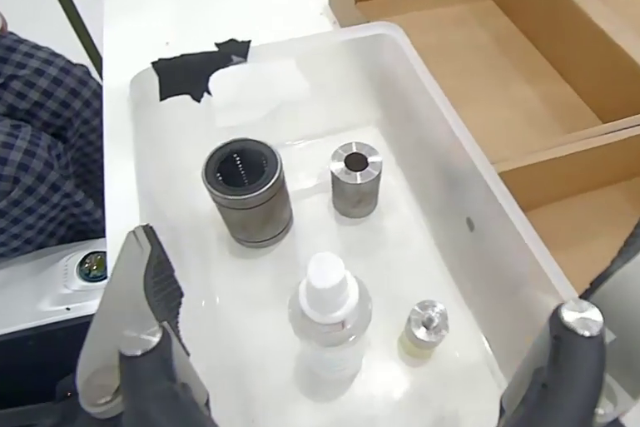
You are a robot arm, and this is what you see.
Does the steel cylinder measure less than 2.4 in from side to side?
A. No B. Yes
B. Yes
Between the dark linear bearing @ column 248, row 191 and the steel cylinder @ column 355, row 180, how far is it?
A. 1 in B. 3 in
B. 3 in
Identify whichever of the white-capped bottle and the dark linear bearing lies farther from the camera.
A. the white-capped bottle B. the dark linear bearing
B. the dark linear bearing
